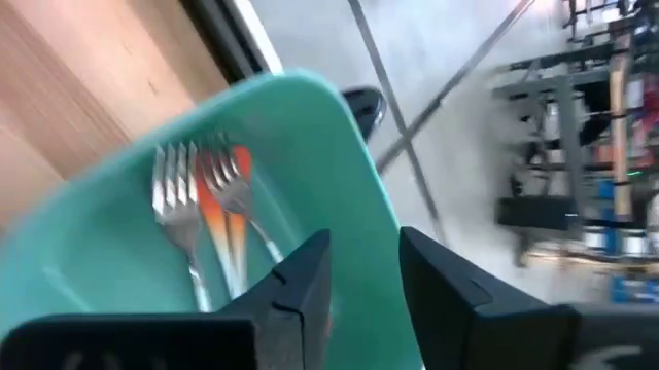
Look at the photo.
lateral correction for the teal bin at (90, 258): 12 cm to the left.
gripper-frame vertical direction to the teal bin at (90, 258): Down.
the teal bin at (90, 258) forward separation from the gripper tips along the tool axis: 3 cm.
